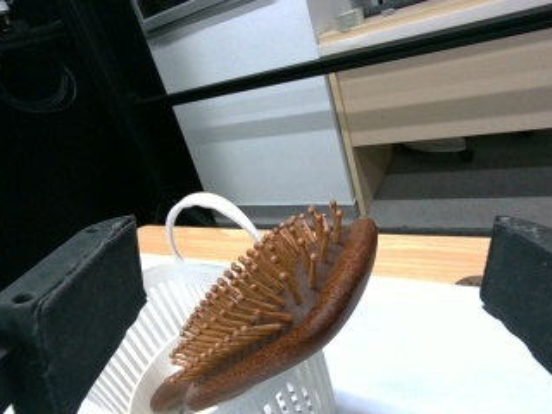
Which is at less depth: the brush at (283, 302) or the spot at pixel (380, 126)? the brush at (283, 302)
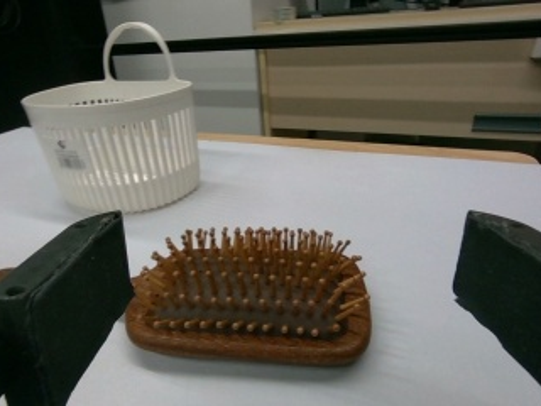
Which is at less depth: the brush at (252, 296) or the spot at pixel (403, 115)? the brush at (252, 296)
